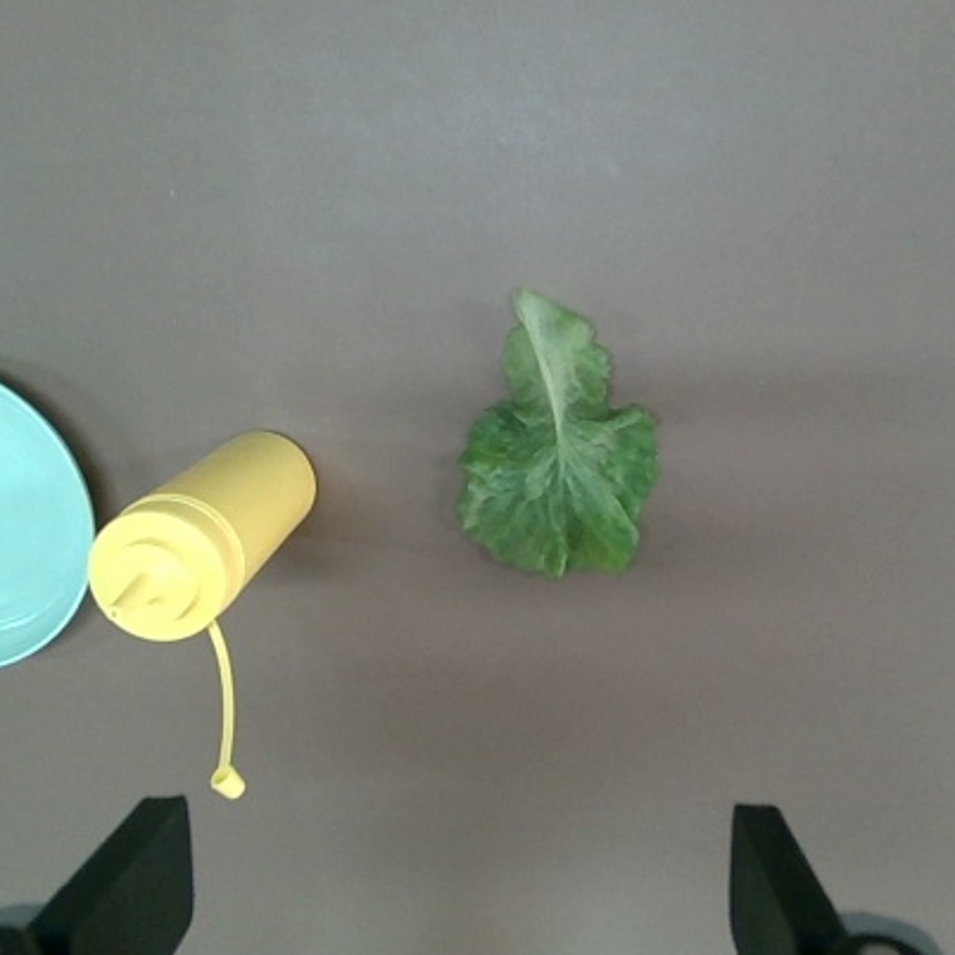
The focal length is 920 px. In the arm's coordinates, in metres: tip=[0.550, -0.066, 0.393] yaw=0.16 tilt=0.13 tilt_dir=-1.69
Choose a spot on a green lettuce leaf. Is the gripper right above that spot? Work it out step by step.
Green lettuce leaf: at (559, 454)
Spot straight below the gripper: (529, 434)
Gap right in the image ≈ 0.017 m
Gap up in the image ≈ -0.011 m
Image right, in the arm's axes = (cos(yaw), sin(yaw)) = (cos(0.16), sin(0.16)) = (0.987, 0.159)
Image up, in the arm's axes = (-sin(yaw), cos(yaw)) = (-0.159, 0.987)
Move = gap right · image right + gap up · image up = 0.017 · (0.987, 0.159) + (-0.011) · (-0.159, 0.987) = (0.019, -0.008) m
New position = tip + move = (0.550, -0.066) + (0.019, -0.008) = (0.569, -0.074) m
Distance to move = √(0.019² + (-0.008)²) = 0.021 m
Lined up (within 0.02 m)? 0.021 ≥ 0.02, so no
